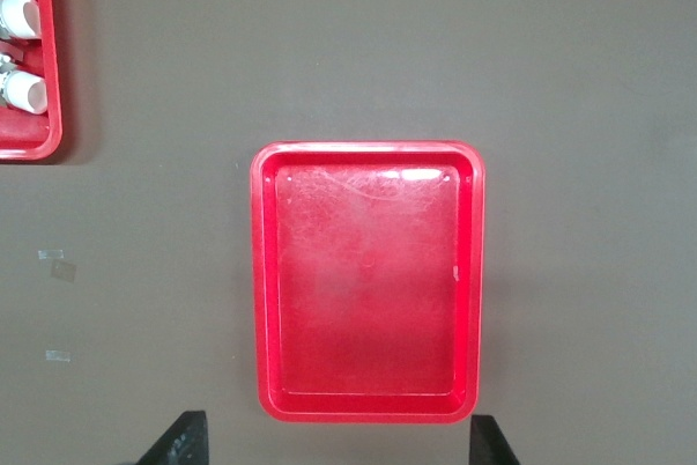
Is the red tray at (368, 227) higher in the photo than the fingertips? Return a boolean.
True

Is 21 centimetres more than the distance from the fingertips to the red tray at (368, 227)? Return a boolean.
False

